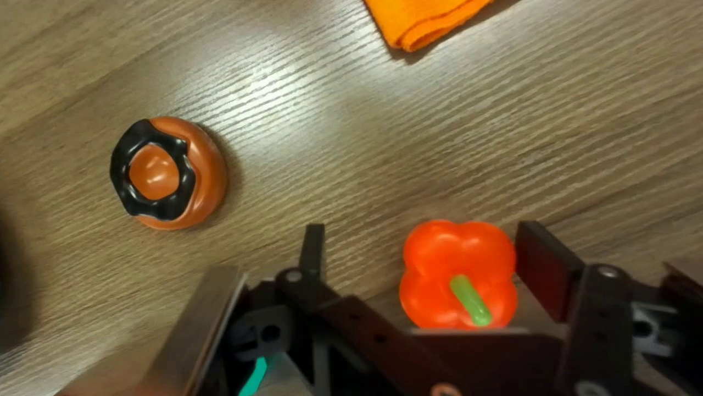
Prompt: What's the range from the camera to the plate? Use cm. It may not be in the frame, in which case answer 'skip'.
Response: skip

